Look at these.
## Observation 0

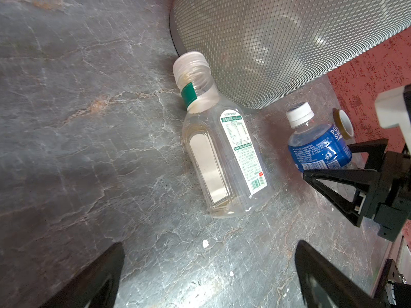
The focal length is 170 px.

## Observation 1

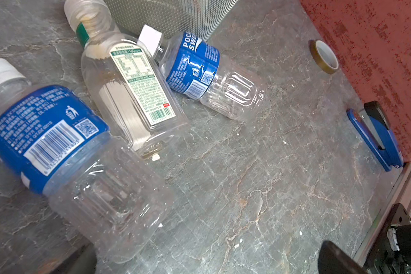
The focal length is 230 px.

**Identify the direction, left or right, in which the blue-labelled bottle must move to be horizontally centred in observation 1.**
right

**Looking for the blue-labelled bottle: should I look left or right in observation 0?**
right

